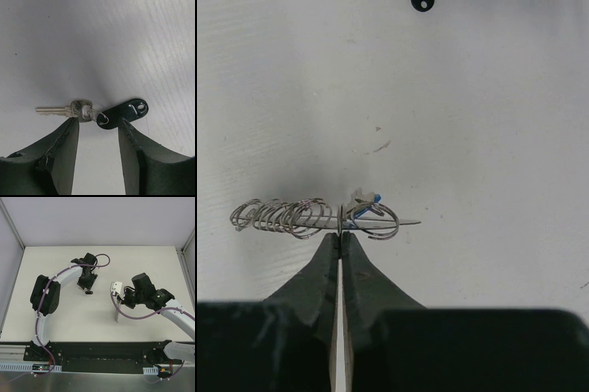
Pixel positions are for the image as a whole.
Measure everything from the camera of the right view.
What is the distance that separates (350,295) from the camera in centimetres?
8.6

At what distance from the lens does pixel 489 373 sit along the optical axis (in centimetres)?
3.1

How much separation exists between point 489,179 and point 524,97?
0.09 metres

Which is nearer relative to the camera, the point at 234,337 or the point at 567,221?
the point at 234,337

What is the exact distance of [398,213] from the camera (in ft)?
1.06

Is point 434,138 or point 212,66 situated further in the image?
point 434,138

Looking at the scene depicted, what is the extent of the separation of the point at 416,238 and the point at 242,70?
209mm

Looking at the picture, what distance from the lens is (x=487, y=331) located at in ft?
0.11

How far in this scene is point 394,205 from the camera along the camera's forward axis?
0.32 m

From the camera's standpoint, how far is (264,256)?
0.941 feet

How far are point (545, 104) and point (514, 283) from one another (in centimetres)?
17.9

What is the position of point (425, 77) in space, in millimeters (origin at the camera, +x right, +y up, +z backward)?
(28, 107, -325)

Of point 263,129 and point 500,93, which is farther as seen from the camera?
point 500,93

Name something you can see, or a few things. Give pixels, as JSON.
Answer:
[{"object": "keyring", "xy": [315, 217]}]

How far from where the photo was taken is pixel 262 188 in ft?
0.93

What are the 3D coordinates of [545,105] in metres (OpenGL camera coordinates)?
(0.147, 0.088, -0.368)

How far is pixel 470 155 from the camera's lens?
34.5 cm

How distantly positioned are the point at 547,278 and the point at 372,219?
20.0 centimetres
